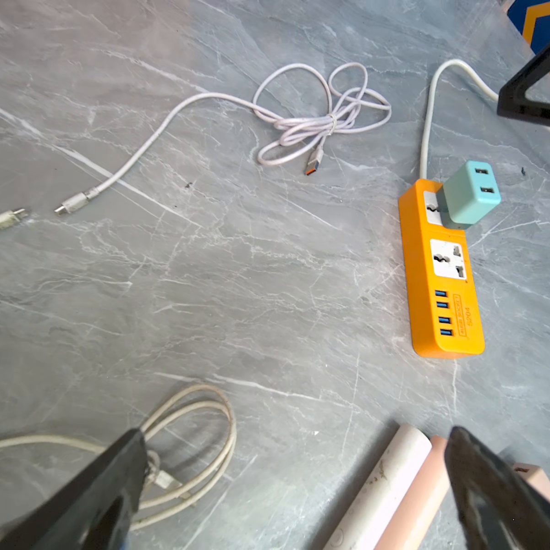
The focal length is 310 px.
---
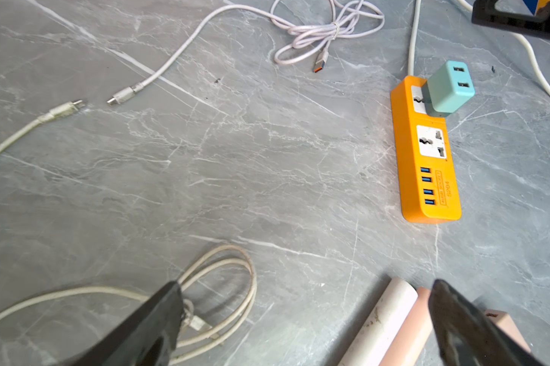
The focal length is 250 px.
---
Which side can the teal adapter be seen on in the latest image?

right

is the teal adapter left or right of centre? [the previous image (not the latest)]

right

